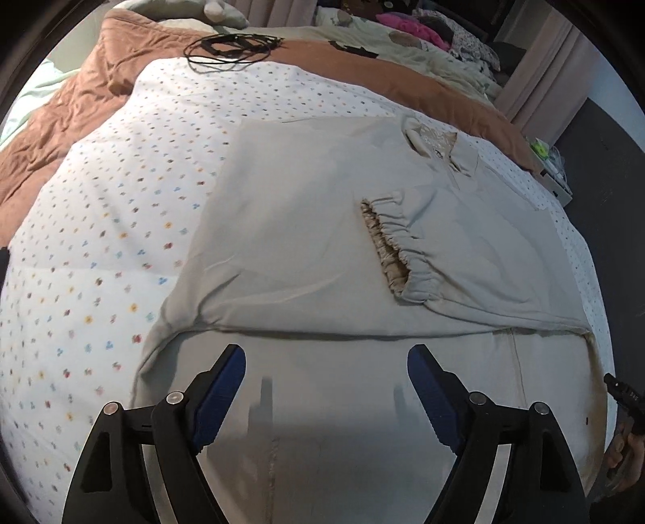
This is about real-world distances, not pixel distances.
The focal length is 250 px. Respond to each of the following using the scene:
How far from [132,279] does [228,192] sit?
0.388ft

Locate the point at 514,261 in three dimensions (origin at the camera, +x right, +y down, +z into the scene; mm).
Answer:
(254, -25, 259)

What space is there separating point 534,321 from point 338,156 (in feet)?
1.020

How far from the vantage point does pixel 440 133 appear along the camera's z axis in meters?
0.411

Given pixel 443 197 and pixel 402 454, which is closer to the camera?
pixel 402 454

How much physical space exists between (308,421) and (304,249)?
13.2cm

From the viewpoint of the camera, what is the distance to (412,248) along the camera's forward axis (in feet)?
0.699

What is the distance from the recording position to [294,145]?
0.273 m

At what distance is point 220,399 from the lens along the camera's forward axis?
0.083 m

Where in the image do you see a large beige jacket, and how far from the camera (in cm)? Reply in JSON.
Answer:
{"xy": [306, 225], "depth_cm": 21.7}

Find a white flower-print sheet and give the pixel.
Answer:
(105, 225)

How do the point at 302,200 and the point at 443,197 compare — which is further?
the point at 443,197

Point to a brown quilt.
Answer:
[76,105]

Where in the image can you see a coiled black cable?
(229, 46)

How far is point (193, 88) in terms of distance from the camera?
32.0 cm

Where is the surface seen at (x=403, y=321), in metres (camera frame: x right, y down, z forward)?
(0.065, 0.033, 0.193)

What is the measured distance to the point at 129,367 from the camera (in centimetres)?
13.1

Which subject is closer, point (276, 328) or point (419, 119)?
point (276, 328)

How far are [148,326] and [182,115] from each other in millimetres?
347

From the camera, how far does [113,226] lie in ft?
0.583

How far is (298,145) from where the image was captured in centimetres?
27.5

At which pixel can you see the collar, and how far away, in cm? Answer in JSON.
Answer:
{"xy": [435, 141], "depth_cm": 38.9}
